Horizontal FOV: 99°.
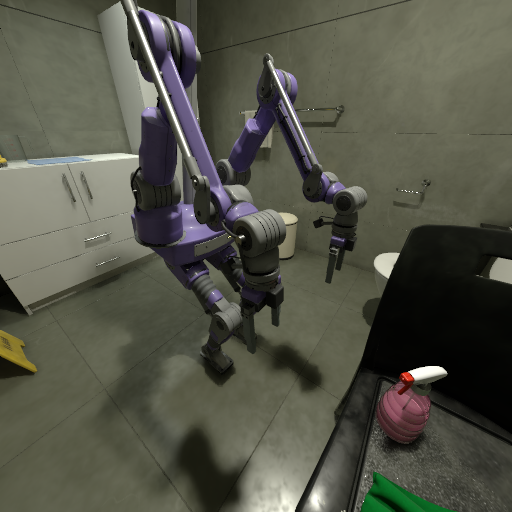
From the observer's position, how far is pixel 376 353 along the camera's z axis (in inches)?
23.46

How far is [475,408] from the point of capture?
53.6 cm

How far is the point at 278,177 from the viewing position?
1.995 m

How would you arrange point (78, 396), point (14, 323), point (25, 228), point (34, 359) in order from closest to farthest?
point (78, 396) → point (34, 359) → point (25, 228) → point (14, 323)

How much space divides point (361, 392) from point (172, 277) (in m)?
1.522

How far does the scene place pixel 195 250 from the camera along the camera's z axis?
79.9 centimetres

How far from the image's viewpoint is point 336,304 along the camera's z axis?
4.882 feet

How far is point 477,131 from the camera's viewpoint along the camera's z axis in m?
1.170

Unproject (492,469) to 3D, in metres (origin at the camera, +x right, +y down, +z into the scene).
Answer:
(0.478, 0.432, 0.441)

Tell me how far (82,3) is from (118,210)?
133.9cm

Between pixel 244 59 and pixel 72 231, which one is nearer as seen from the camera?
pixel 72 231

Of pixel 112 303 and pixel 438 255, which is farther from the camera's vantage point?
pixel 112 303

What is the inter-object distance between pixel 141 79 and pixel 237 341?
6.113 feet

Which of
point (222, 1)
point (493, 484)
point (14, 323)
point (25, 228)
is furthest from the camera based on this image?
point (222, 1)

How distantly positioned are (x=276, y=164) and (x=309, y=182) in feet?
4.877

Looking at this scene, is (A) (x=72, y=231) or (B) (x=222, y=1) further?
(B) (x=222, y=1)

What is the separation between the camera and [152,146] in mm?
527

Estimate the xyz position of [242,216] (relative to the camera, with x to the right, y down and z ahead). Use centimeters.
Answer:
(-2.3, -6.7, 37.1)

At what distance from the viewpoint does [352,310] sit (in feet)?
4.722

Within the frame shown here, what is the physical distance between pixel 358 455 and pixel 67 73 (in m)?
2.444

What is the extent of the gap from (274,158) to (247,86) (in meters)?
0.612

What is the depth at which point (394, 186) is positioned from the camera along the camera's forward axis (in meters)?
1.492

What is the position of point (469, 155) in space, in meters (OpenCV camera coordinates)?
(1.198, -0.564, 1.223)
